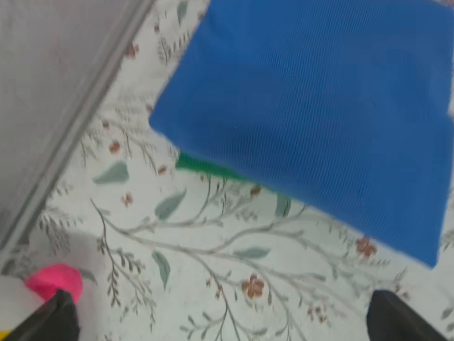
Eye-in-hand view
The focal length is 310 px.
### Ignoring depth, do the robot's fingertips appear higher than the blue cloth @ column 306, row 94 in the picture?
No

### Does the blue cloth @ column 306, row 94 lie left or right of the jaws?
Right

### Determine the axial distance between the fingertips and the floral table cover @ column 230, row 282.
~104 mm

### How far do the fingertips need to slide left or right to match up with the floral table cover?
Right 4 mm

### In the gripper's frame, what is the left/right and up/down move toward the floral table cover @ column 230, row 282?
Right 4 mm, down 116 mm

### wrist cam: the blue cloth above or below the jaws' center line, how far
Up 14 mm

